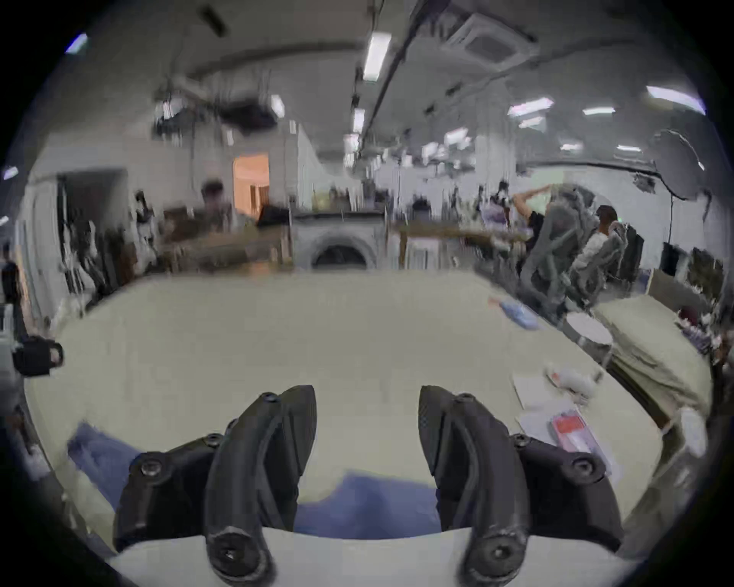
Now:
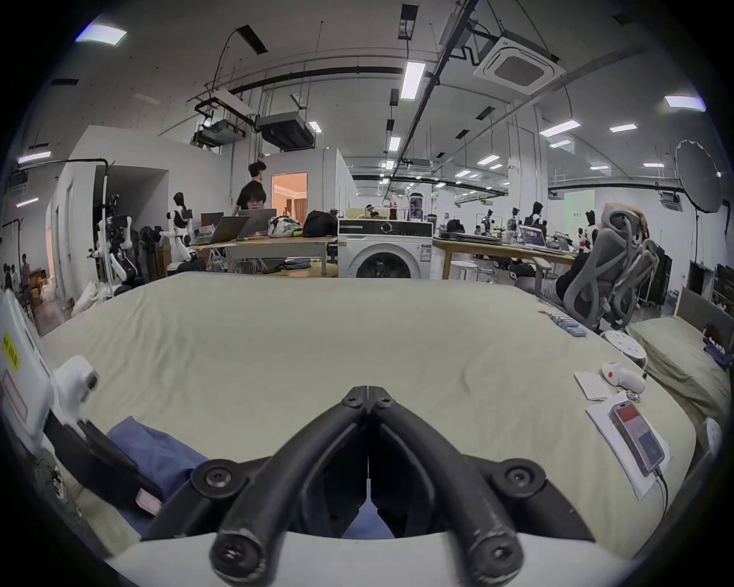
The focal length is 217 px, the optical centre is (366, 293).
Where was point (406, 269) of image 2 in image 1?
[362, 258]
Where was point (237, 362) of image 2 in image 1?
[190, 377]
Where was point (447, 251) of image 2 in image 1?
[403, 237]
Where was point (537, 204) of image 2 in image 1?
[503, 183]
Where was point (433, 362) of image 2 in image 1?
[359, 369]
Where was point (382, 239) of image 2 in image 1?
[337, 230]
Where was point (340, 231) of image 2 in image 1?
[293, 225]
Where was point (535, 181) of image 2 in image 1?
[502, 159]
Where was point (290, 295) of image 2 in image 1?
[241, 299]
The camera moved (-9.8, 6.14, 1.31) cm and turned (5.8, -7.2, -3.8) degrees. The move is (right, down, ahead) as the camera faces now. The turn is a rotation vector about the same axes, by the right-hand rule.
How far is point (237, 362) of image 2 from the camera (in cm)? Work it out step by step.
Same point in image 1: (190, 377)
Lens distortion: too large to triangulate
Estimated depth: about 34.7 cm
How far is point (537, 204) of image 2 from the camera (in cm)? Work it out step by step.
Same point in image 1: (503, 183)
Lens distortion: too large to triangulate
Estimated depth: about 302.8 cm
